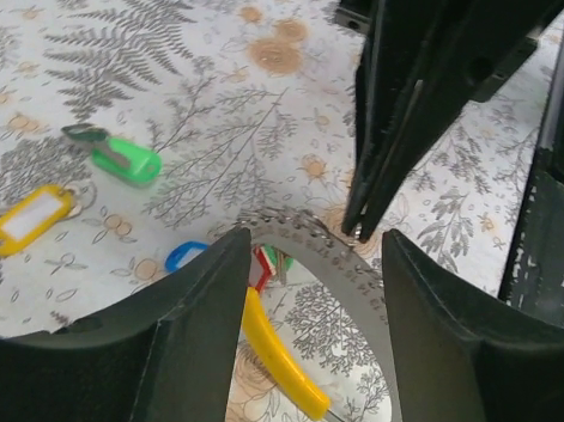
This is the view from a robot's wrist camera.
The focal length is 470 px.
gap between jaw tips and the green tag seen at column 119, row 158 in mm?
185 mm.

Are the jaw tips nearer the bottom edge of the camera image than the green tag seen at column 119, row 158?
Yes.

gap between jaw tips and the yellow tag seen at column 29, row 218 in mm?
191 mm.

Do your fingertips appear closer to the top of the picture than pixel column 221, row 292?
Yes.

